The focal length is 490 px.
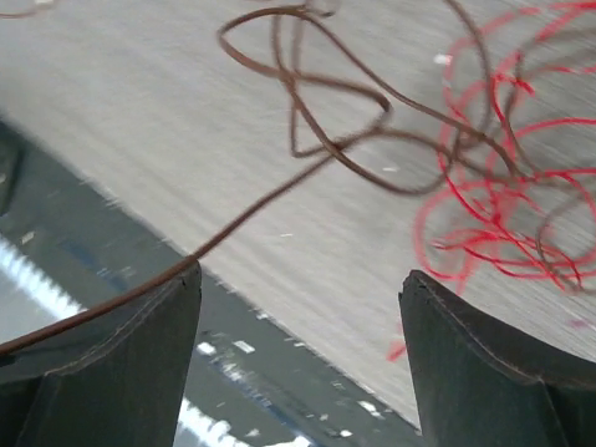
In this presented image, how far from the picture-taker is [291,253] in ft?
0.994

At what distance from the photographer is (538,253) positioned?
0.243 meters

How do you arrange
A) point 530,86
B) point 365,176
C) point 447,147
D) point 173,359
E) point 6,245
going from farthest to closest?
point 6,245 → point 365,176 → point 447,147 → point 530,86 → point 173,359

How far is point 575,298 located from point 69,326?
236mm

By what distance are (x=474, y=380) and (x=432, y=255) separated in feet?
0.618

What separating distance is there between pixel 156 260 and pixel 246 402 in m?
0.120

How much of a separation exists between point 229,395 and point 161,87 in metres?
0.217

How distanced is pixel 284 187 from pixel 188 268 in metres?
0.162

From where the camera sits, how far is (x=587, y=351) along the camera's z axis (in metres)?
0.245

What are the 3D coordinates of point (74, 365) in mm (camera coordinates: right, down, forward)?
(-33, 21, 72)

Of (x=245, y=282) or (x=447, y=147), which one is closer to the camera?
(x=447, y=147)

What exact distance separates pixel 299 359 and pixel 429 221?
0.424 feet

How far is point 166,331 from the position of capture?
0.372 feet

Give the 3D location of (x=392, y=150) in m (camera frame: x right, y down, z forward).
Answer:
(0.051, -0.039, 0.260)

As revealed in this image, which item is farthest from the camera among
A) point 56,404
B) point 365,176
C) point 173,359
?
point 365,176

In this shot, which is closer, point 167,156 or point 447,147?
point 447,147

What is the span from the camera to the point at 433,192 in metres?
0.257

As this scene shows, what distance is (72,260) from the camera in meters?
0.385

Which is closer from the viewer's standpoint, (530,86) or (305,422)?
(530,86)

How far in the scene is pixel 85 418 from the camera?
7.4 centimetres

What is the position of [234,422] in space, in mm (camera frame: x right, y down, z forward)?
(-46, 145, 357)

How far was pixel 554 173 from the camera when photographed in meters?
0.231

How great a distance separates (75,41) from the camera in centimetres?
33.1
